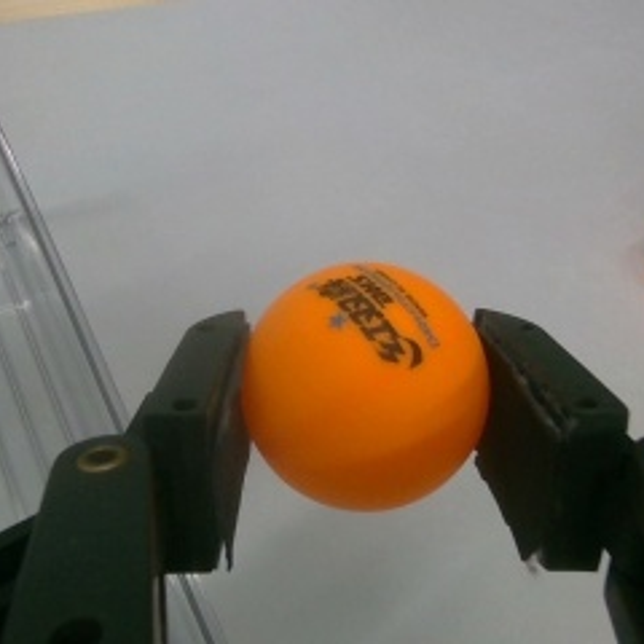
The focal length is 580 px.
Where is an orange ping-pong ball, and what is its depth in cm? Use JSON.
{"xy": [363, 390], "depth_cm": 6.9}
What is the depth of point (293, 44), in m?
0.329
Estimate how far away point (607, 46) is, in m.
0.415
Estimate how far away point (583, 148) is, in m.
0.343
